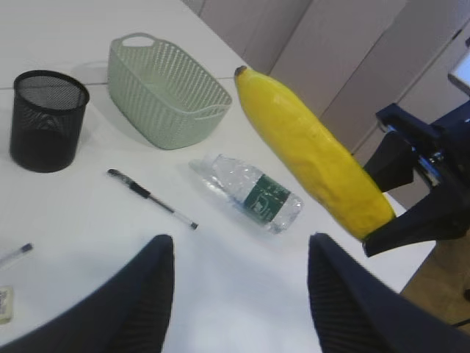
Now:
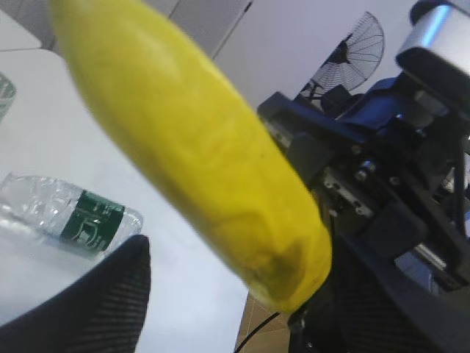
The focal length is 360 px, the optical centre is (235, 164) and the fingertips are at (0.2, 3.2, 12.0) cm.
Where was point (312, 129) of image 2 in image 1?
[408, 127]
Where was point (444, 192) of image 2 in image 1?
out of view
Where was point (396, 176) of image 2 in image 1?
[461, 164]
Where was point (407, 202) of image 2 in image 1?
[464, 182]
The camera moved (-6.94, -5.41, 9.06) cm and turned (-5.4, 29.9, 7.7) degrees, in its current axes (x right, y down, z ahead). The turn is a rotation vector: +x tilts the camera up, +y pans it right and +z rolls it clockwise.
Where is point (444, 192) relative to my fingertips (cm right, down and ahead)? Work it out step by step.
In image 1: out of view, so can't triangulate
Depth: about 22.0 cm
Right of the camera: about 12.6 cm
Down from the camera: about 1.7 cm
From the fingertips = (right, down, depth) - fingertips = (12.6, 1.7, 22.0) - (0.2, 3.2, 12.0) = (12.4, -1.5, 10.0) cm
Would closing now pinch that exact spot? no
